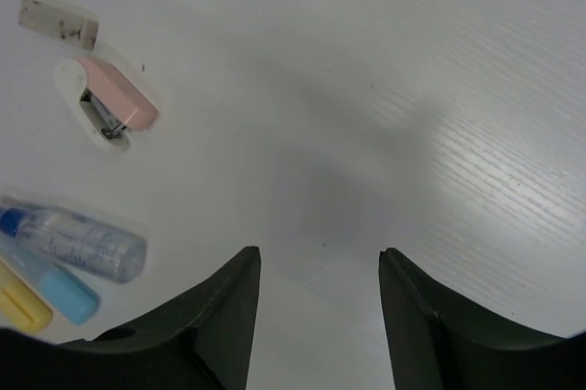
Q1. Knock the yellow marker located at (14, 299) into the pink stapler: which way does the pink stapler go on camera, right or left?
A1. right

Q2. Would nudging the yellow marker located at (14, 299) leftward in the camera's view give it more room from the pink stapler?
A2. yes

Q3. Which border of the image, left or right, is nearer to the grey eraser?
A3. left

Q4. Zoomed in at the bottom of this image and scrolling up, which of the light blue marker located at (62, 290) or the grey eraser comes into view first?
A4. the light blue marker

